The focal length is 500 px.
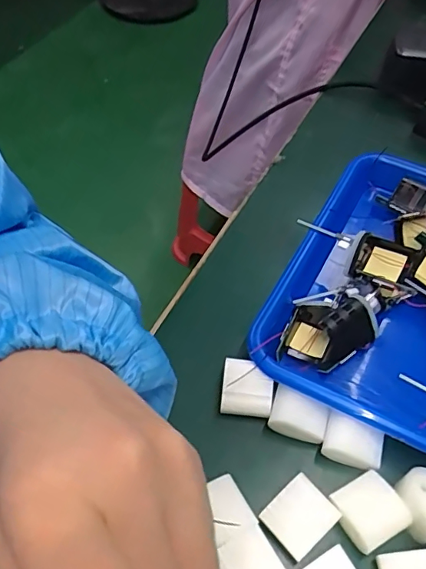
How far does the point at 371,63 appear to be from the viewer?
0.55m

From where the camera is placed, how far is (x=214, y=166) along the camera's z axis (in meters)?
1.06

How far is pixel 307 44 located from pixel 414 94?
26.4 cm

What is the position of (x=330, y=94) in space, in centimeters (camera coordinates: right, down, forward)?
(13.0, -20.8, 56.1)

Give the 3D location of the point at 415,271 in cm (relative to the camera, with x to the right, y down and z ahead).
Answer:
(15.2, -1.0, 37.3)

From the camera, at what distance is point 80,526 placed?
0.365ft

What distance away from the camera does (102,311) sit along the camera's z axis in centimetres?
20.4

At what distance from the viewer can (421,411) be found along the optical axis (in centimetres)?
31.8

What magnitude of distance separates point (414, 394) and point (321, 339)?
0.07 m

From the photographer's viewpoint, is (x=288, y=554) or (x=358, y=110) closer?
(x=288, y=554)

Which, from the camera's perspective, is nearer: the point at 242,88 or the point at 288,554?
the point at 288,554

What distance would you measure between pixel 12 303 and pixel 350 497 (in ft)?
0.71

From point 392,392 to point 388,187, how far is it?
204mm

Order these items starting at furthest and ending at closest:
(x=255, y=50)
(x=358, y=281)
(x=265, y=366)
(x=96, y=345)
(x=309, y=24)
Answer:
(x=255, y=50) > (x=309, y=24) > (x=358, y=281) > (x=265, y=366) > (x=96, y=345)

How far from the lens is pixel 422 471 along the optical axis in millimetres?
280

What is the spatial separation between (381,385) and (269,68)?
665 millimetres

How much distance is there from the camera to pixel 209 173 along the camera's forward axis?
1.08 m

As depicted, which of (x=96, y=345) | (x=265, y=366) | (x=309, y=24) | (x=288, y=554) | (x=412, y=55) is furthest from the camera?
(x=309, y=24)

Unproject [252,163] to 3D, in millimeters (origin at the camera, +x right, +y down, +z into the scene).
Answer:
(74, -227, 961)

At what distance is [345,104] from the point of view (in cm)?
56.4

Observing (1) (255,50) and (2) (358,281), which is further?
(1) (255,50)

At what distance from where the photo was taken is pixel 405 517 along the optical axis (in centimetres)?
27.6

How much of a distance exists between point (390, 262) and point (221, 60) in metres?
0.72
